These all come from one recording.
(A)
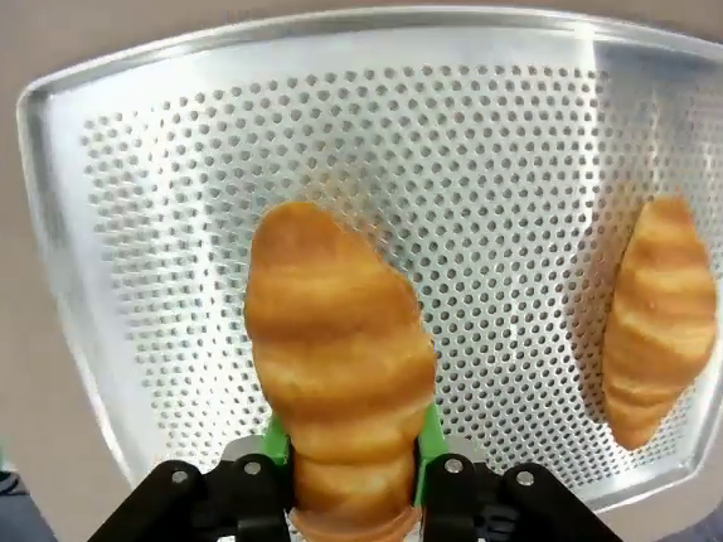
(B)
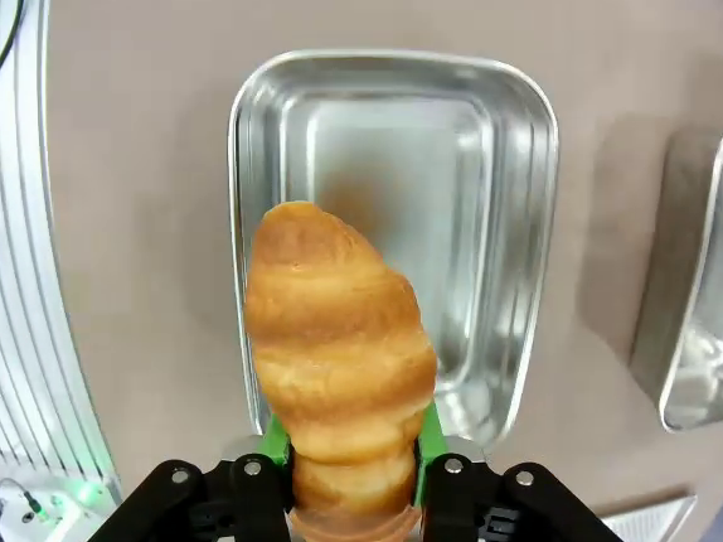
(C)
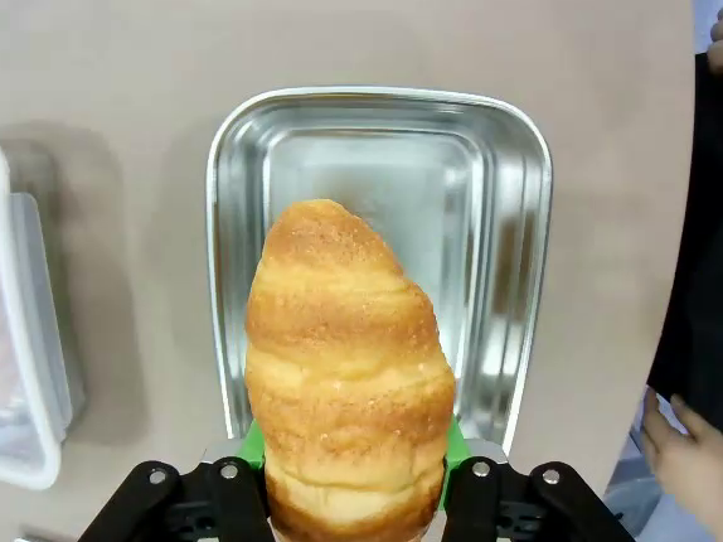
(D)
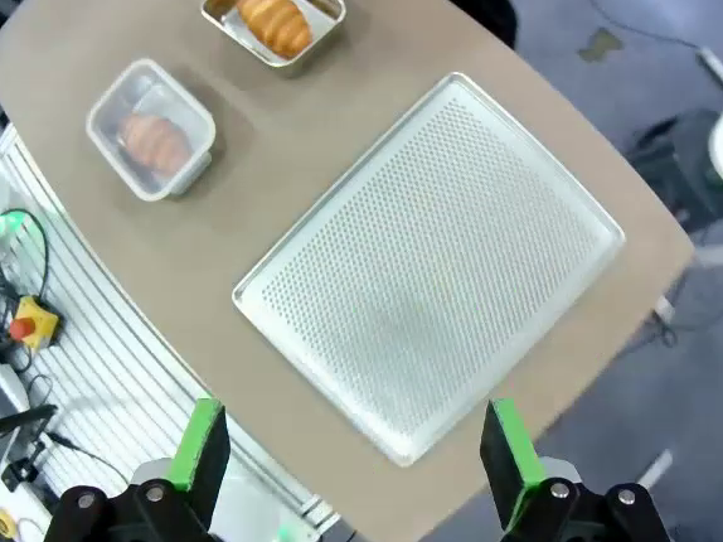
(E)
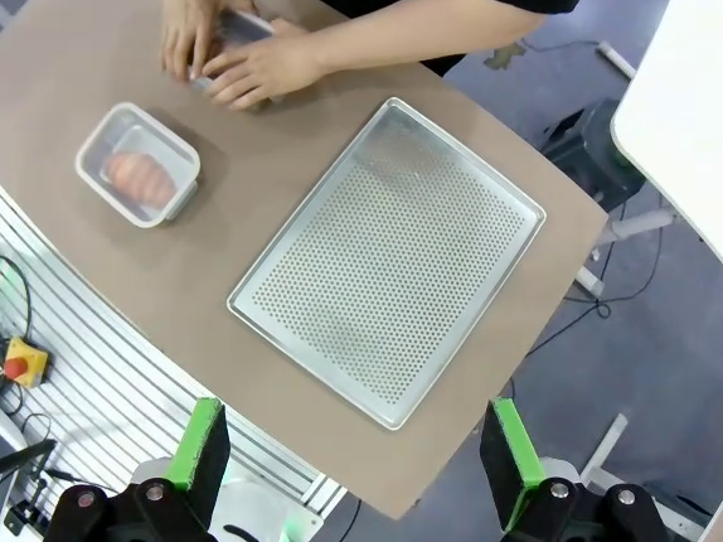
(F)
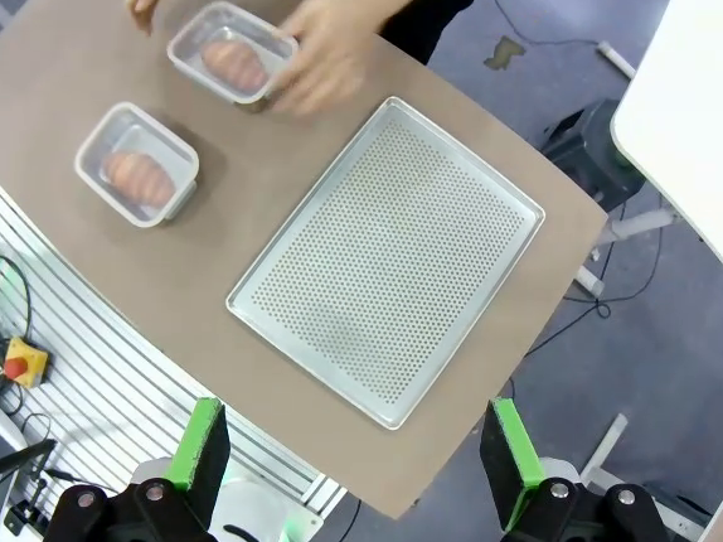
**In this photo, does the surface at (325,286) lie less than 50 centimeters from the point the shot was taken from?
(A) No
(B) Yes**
(A)

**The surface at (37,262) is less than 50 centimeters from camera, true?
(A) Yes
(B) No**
(B)

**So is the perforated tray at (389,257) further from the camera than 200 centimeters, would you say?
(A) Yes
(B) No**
(B)

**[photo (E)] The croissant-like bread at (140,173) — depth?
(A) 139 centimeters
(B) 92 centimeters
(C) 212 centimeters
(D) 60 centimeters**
(D)

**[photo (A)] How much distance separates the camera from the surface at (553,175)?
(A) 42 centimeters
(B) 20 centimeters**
(B)

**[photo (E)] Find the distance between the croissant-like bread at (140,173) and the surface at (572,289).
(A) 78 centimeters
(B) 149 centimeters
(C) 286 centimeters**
(B)

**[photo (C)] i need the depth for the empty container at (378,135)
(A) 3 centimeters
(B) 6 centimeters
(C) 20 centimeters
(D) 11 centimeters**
(C)

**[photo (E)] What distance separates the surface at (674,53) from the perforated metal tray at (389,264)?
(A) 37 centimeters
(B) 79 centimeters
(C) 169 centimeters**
(B)

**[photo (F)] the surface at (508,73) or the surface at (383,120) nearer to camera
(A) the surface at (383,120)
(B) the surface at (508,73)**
(A)

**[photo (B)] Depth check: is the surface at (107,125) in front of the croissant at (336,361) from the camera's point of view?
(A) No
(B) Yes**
(A)

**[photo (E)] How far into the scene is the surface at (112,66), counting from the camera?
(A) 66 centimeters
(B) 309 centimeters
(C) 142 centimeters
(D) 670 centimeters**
(A)

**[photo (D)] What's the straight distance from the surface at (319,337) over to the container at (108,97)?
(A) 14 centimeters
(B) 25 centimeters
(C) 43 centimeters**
(C)

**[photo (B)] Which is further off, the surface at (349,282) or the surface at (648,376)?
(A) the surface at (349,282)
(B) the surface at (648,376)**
(B)

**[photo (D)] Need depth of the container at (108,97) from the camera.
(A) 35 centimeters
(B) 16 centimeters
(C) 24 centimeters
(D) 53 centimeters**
(D)

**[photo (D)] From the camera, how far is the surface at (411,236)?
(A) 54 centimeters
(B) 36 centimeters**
(A)

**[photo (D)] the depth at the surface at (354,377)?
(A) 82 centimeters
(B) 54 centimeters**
(B)

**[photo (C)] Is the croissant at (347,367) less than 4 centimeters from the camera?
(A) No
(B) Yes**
(A)

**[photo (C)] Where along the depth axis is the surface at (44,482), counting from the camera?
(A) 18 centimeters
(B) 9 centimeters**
(A)

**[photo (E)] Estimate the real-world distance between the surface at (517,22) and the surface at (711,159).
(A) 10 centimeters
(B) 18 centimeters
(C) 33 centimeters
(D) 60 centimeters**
(D)

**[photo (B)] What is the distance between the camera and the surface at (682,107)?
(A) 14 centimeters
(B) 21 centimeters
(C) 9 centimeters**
(B)

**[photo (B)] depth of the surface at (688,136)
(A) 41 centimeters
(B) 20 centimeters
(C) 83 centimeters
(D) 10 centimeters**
(B)

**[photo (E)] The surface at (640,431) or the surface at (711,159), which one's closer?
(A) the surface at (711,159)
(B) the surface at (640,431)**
(A)

